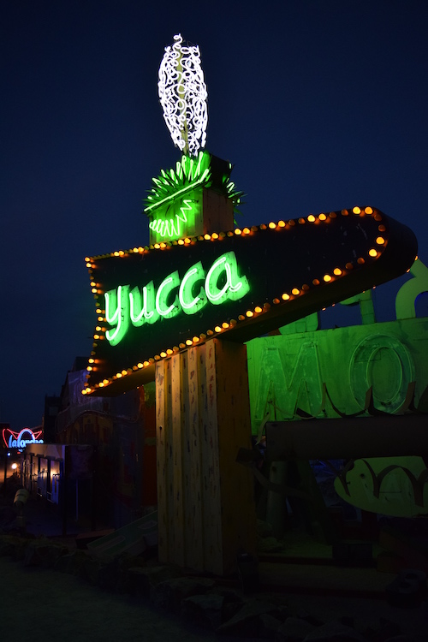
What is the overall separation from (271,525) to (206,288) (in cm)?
541

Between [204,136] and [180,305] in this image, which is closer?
[180,305]

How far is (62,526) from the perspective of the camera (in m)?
14.5

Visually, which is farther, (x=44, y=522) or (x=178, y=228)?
(x=44, y=522)

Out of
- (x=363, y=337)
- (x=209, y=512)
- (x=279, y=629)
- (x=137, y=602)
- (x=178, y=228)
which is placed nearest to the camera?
(x=279, y=629)

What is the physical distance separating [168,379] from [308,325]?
6.88 metres

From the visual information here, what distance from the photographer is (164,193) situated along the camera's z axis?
10.2 meters

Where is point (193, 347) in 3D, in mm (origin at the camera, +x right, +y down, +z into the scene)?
(-324, 434, 8164)

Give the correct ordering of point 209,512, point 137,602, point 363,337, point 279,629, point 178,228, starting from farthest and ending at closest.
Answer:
1. point 363,337
2. point 178,228
3. point 209,512
4. point 137,602
5. point 279,629

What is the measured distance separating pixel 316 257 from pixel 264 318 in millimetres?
1195

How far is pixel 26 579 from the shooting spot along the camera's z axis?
747cm

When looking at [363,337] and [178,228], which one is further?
[363,337]

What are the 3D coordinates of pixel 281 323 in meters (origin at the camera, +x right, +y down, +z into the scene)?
(1.03, 0.05, 7.75)

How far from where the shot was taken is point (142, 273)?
9.52m

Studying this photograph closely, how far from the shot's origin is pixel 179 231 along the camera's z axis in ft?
32.2

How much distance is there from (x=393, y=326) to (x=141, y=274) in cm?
699

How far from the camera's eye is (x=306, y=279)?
6.80 m

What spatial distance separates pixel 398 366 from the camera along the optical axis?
1280 centimetres

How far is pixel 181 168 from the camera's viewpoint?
33.2ft

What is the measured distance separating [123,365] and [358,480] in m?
7.06

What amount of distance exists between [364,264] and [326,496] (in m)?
17.3

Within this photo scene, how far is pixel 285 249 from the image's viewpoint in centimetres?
719

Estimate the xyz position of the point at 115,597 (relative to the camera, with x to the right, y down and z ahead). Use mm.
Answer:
(-1236, 3481, 6398)
